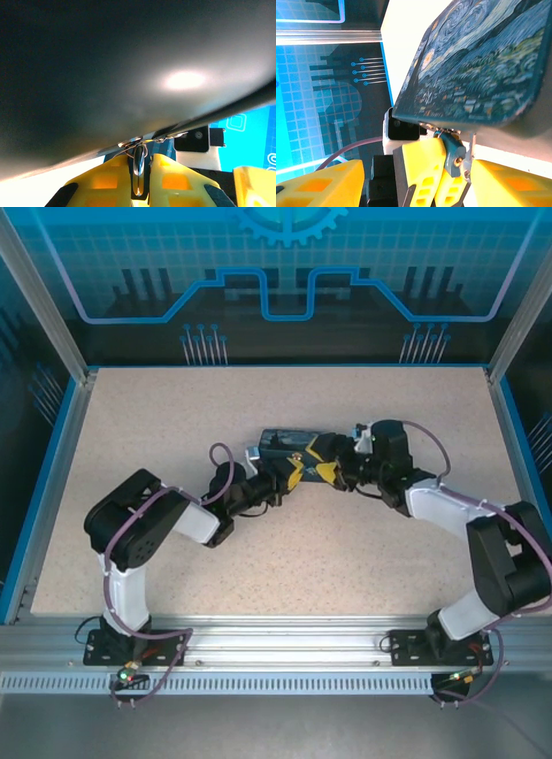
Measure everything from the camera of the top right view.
The three-part move needed to put the fingertips on the painted tin located at <483, 64> is 3.0 centimeters right, 5.5 centimeters up and 0.9 centimeters forward.
The remaining forward travel before the fingers are even with the teal-blue padlock located at <453, 156> is 2.0 centimeters.
To line the gripper up with the teal-blue padlock located at <453, 156>, it needs to move 2.5 centimeters right.
